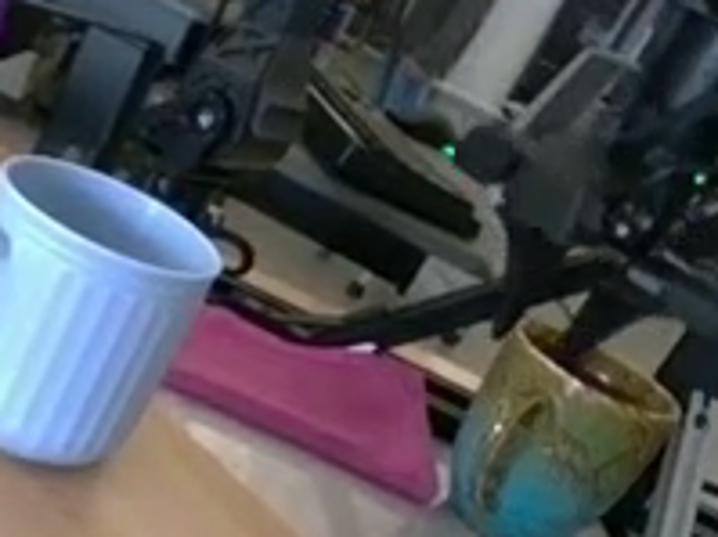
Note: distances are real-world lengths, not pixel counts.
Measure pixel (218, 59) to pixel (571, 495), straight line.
about 330 mm
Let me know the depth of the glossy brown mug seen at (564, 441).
about 674 mm
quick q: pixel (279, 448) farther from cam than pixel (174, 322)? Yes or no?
yes
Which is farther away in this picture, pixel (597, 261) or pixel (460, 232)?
pixel (460, 232)
